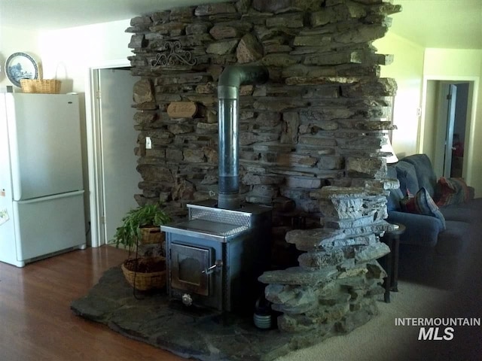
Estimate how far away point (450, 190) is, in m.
3.812
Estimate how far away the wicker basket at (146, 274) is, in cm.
336.5
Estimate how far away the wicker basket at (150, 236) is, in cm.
345.9
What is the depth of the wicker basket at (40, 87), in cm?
428.1
